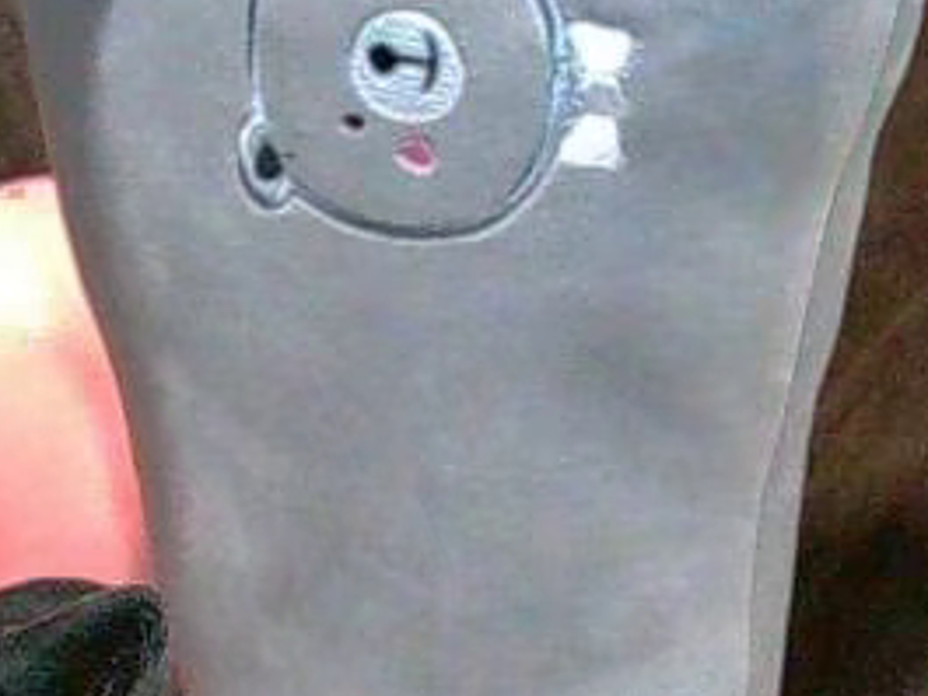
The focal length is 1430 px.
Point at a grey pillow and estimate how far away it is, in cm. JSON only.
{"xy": [499, 348], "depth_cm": 32.5}
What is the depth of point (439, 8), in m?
0.292
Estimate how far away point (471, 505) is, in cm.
35.0
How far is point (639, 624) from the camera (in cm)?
36.3
